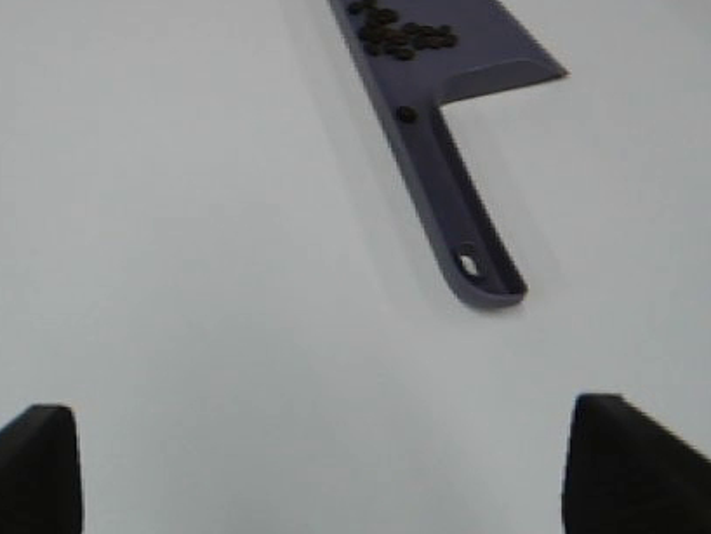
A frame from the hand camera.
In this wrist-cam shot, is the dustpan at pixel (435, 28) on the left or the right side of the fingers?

Easy: right.

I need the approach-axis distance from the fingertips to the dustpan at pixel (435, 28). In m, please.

0.425 m in the pointing direction.

